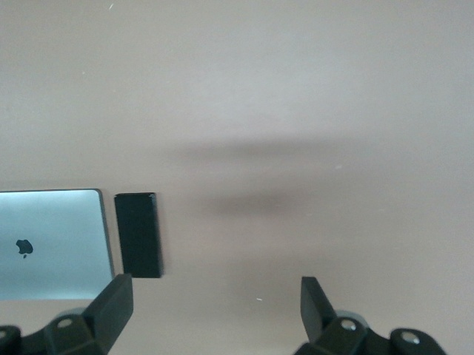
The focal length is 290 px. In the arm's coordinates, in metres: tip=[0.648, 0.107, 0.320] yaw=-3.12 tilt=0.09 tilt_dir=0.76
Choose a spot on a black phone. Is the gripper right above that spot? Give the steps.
Black phone: pixel (135, 208)
Where the gripper would land: (243, 179)
Offset right in the image ≈ -0.188 m
Offset up in the image ≈ -0.051 m
Image right, in the arm's axes = (cos(yaw), sin(yaw)) = (cos(-3.12), sin(-3.12)) = (-1.000, -0.022)
Image up, in the arm's axes = (-sin(yaw), cos(yaw)) = (0.022, -1.000)
Move = offset right × image right + offset up × image up = -0.188 × (-1.000, -0.022) + (-0.051) × (0.022, -1.000) = (0.187, 0.055) m
Target = tip + move = (0.648, 0.107) + (0.187, 0.055) = (0.835, 0.162) m
Length of the move = √(0.187² + 0.055²) = 0.195 m
Lined up (within 0.02 m)? 0.195 ≥ 0.02, so no
